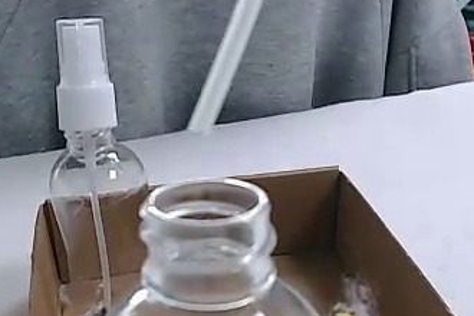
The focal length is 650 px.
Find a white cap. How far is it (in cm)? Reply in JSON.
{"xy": [86, 108], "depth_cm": 26.3}
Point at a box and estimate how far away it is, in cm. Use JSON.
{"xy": [332, 234], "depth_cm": 38.6}
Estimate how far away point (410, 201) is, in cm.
43.3
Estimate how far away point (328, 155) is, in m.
0.490
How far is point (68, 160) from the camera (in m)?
0.281
